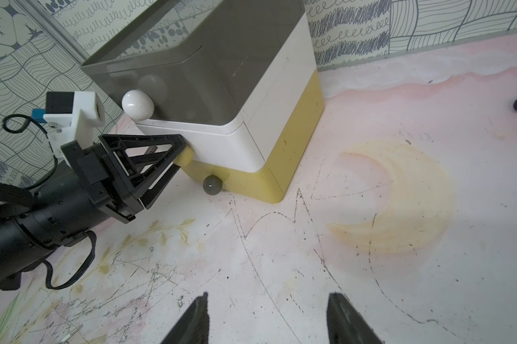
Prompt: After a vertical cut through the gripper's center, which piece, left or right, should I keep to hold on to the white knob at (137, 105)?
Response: left

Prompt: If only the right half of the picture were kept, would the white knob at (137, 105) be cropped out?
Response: yes

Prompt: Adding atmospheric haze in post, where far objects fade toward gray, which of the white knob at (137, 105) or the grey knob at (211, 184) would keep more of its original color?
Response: the white knob

